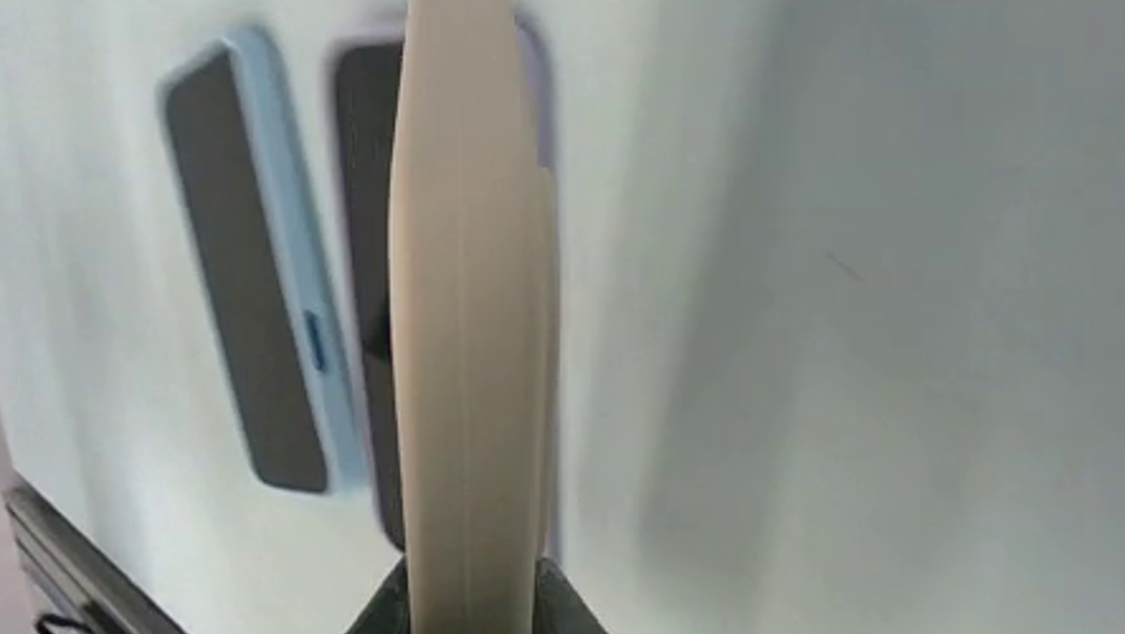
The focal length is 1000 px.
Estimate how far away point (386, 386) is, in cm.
28.9
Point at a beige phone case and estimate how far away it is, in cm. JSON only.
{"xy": [472, 196], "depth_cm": 7.6}
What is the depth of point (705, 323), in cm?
19.8
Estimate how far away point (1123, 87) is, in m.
0.130
